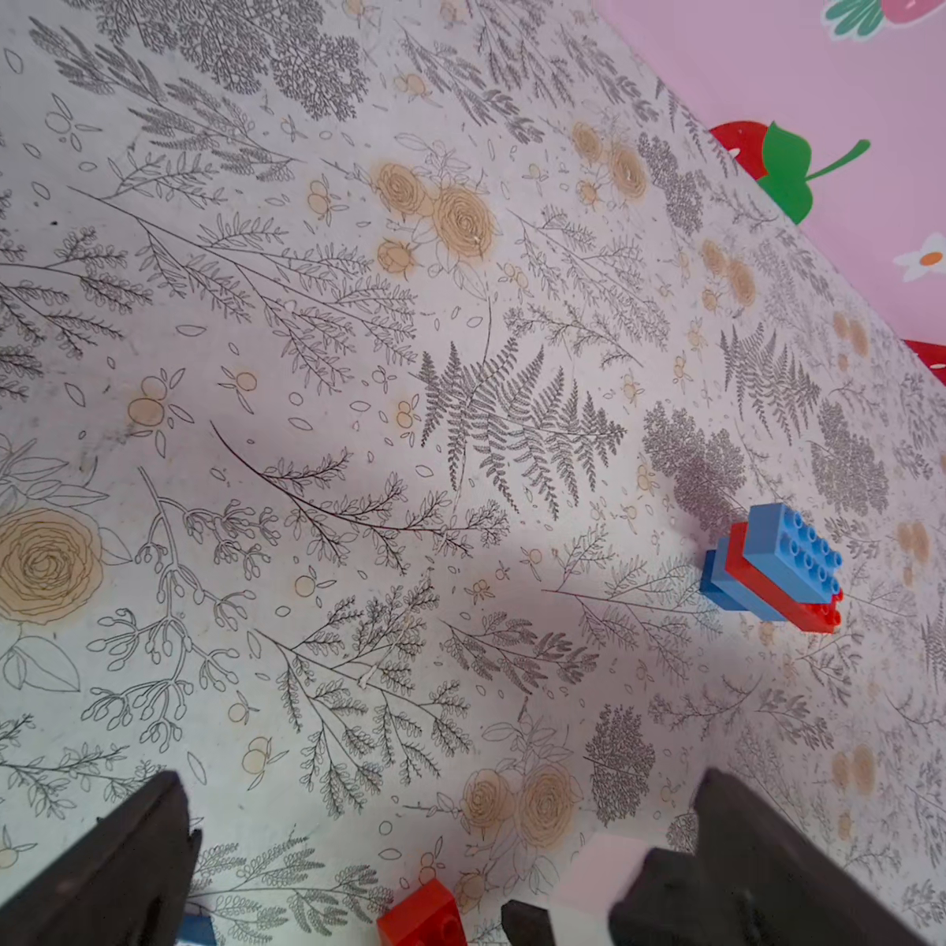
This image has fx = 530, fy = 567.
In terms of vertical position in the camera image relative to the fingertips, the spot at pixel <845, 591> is further up.
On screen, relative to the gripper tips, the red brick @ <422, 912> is lower.
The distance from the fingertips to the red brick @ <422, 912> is 0.18 m.
